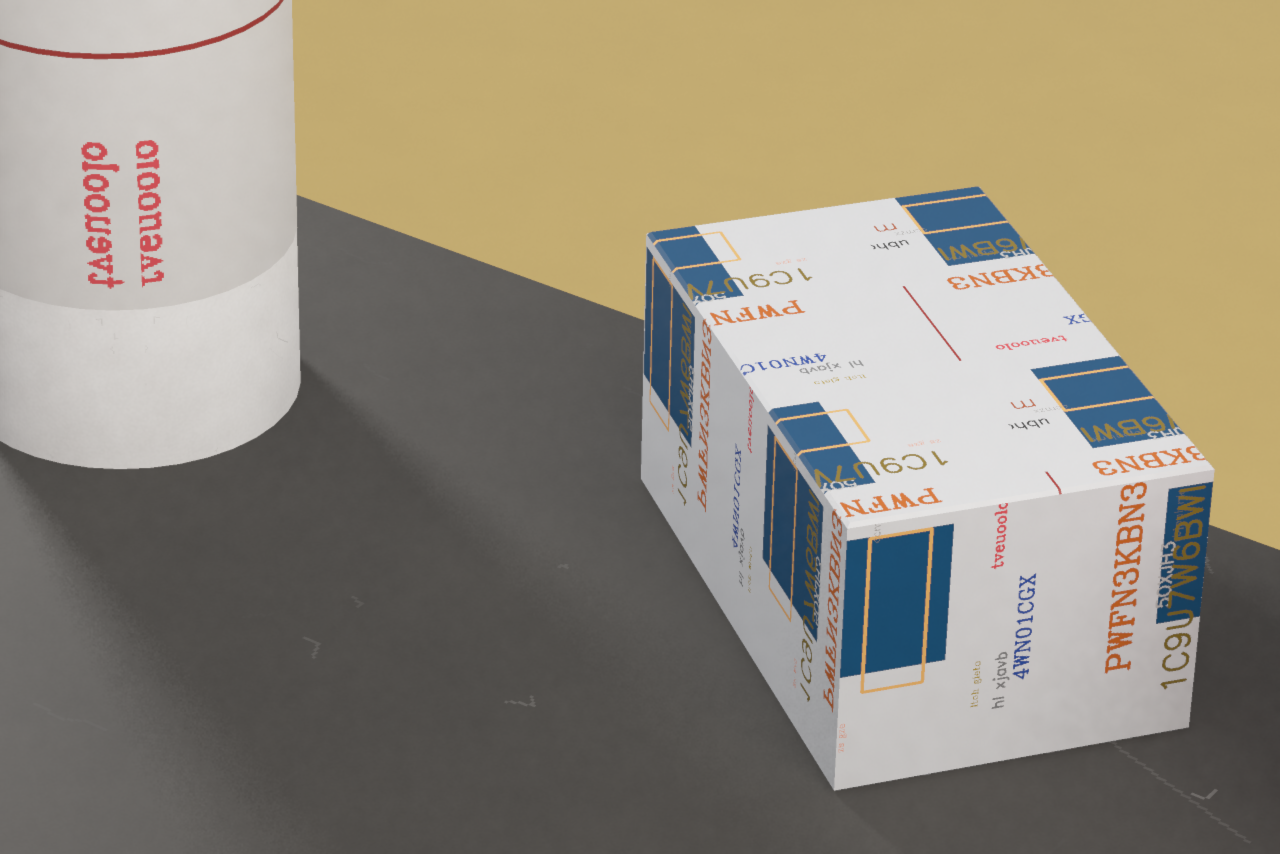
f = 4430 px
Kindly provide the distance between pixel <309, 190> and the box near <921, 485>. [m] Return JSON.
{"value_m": 2.17}
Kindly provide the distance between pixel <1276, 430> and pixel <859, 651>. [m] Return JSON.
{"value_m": 1.92}
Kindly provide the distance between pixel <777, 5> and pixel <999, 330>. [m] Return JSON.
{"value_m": 2.37}
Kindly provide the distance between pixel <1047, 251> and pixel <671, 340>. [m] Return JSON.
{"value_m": 2.03}
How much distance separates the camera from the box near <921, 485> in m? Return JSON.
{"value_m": 0.85}
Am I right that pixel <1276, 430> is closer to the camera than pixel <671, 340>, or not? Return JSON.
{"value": false}
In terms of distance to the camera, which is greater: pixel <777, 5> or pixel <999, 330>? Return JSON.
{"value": "pixel <777, 5>"}
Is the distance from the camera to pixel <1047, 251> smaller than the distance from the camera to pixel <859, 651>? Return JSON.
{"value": false}
